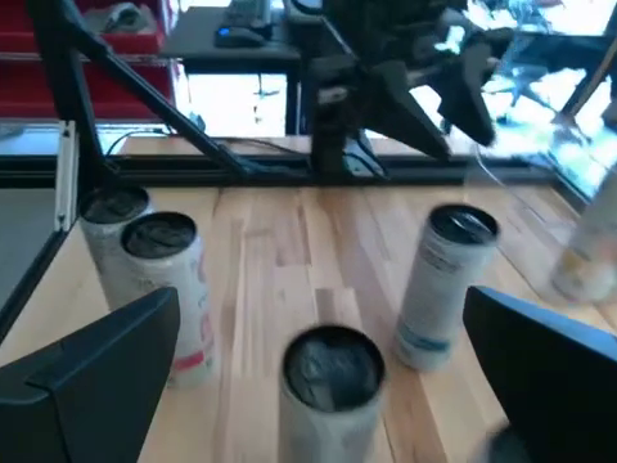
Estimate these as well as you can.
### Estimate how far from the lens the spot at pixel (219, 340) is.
approx. 41.3 centimetres

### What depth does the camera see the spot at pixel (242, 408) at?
approx. 35.6 centimetres

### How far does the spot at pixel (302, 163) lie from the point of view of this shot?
approx. 67.7 centimetres

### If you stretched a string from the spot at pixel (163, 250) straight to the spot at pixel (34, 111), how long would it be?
approx. 256.4 centimetres

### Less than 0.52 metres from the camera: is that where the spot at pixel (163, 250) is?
yes

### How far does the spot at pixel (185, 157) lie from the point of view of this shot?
approx. 67.2 centimetres

